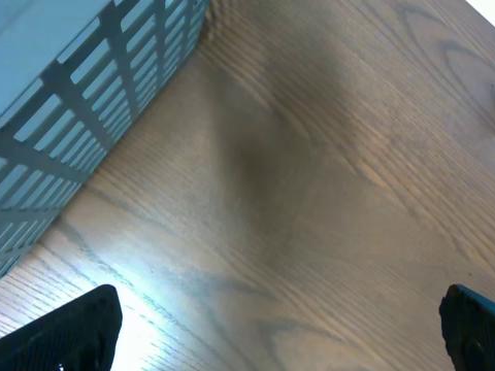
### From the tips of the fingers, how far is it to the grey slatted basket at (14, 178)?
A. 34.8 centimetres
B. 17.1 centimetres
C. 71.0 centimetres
B

